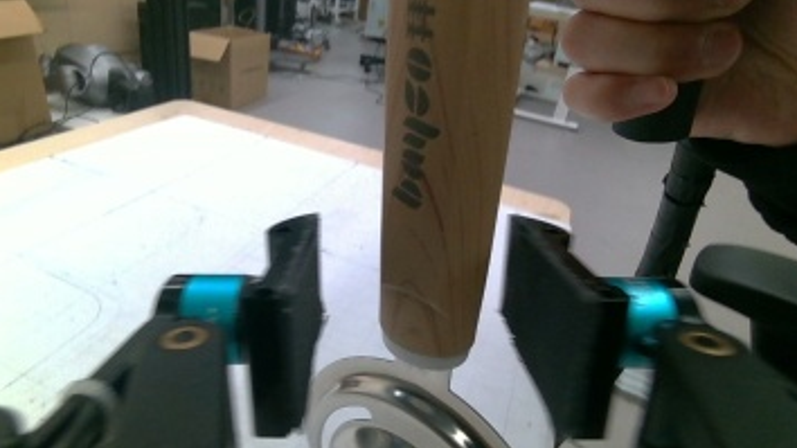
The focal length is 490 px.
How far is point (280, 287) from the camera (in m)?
0.079
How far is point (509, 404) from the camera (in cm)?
28.8
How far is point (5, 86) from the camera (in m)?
1.868
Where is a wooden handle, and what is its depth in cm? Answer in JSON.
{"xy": [460, 1], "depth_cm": 7.3}
